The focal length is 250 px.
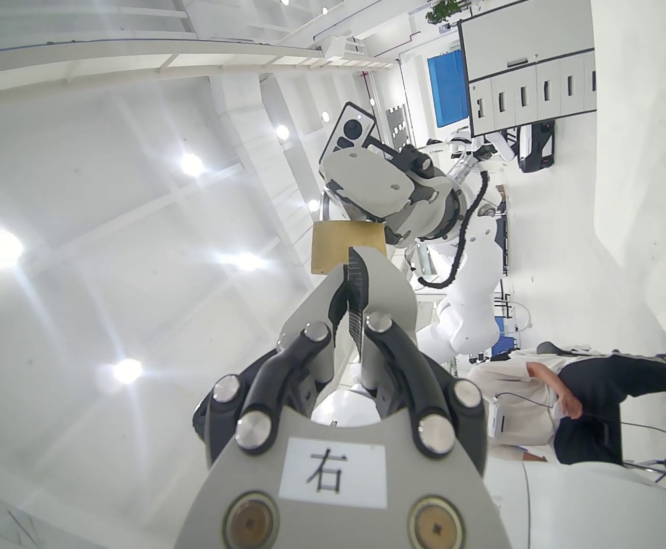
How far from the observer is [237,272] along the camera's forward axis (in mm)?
3484

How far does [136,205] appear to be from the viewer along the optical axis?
2686 mm

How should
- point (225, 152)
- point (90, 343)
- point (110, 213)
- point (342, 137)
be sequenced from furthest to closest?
1. point (225, 152)
2. point (110, 213)
3. point (90, 343)
4. point (342, 137)

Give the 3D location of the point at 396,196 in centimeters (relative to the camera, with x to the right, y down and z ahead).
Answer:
(3.6, -3.8, 15.2)

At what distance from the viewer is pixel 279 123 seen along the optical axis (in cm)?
437.1

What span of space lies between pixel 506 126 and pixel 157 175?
3.451 metres

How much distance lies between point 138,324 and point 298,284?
232.8cm

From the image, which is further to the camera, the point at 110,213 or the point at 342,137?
the point at 110,213

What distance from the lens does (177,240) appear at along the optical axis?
2.954 m

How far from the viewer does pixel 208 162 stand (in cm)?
333.7

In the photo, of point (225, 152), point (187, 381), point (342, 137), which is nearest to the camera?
point (342, 137)

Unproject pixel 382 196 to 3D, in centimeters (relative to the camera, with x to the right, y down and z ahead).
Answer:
(2.7, -3.8, 14.9)

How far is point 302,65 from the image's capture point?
446.0cm

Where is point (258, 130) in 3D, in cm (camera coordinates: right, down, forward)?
(-121.9, -198.5, 376.9)

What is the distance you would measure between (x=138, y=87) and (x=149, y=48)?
0.491 meters

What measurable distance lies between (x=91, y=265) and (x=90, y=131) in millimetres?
1423

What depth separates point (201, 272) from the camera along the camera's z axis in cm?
314.9

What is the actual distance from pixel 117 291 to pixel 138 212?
898mm

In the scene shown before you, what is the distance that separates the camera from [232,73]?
3.422 metres

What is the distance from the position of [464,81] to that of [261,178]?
3.064 meters

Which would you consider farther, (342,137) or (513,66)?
(513,66)

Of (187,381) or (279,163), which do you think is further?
(279,163)

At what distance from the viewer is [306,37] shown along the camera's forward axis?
14.424 feet
